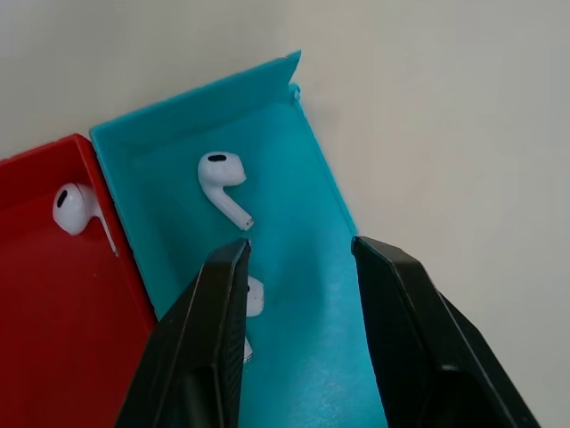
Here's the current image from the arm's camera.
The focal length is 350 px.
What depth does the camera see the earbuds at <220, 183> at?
Around 139 millimeters.
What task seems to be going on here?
The gripper seems to be picking up or sorting small items between two containers.
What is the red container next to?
A teal tray
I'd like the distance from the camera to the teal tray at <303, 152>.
Roughly 154 millimeters.
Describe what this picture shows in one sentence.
A black two-fingered gripper reaches over a teal tray and a red tray holding white wireless earbuds on a pale surface.
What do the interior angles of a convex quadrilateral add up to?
They add up to 360 degrees.
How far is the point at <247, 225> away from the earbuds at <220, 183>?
~20 millimeters
